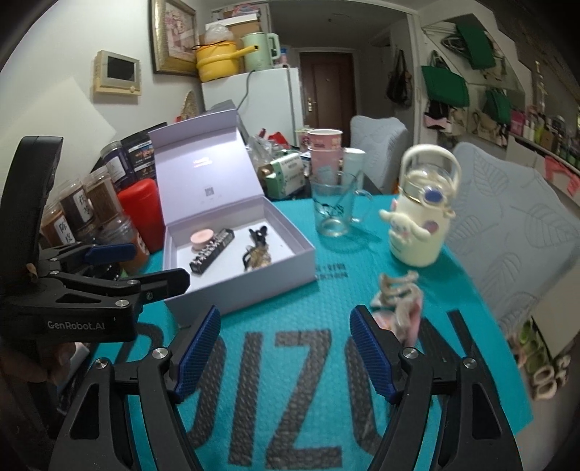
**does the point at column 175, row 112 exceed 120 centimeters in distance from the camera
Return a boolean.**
false

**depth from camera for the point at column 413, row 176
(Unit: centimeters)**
27.4 centimeters

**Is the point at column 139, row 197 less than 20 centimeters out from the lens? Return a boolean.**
false

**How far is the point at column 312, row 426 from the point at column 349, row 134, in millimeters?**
4248 millimeters

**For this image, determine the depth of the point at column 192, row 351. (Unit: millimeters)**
78 millimeters

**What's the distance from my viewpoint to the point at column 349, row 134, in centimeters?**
359.4 centimeters

